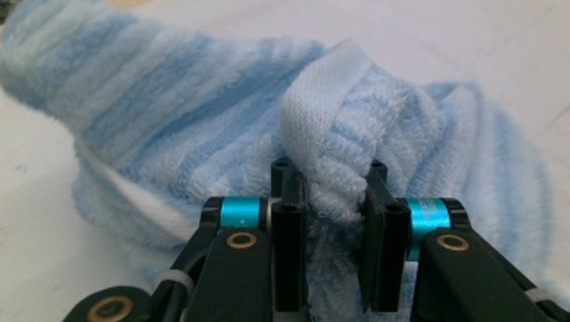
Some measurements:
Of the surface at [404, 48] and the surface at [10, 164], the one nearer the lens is the surface at [10, 164].
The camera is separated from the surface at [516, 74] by 223 millimetres.
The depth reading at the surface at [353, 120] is 95 millimetres.
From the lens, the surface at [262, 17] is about 266 millimetres away.
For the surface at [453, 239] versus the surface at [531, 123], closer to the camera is the surface at [453, 239].
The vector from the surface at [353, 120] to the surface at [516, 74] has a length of 187 millimetres.
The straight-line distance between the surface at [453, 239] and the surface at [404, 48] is 199 millimetres.
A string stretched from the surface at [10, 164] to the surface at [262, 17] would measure 184 millimetres.
